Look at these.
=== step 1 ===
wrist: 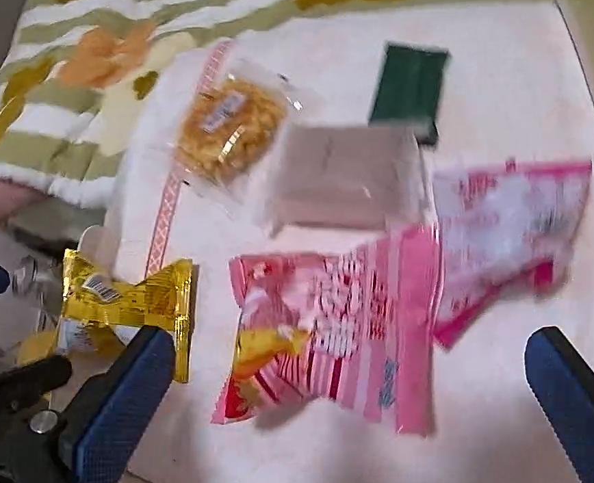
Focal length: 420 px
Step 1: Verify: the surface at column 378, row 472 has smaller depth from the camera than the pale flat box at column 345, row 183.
Yes.
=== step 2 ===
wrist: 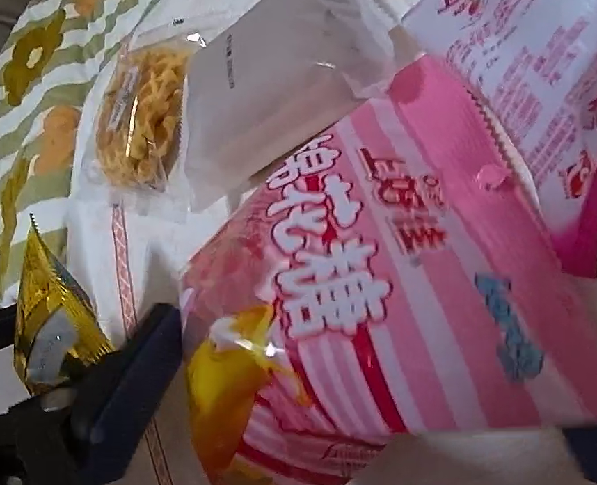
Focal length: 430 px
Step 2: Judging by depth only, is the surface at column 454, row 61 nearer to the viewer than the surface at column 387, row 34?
Yes.
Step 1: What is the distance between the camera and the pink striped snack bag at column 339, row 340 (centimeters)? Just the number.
19.5
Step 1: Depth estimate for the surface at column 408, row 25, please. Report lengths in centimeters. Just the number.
31.5
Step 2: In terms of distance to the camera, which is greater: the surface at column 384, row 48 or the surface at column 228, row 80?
surface at column 228, row 80
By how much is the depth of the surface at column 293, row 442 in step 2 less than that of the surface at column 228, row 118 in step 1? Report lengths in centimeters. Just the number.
21.6
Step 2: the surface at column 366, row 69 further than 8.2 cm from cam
Yes.
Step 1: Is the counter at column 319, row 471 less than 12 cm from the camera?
No.
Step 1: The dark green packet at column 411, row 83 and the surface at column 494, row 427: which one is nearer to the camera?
surface at column 494, row 427
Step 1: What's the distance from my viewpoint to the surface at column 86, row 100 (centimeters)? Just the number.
74.3
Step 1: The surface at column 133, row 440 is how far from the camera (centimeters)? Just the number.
8.4
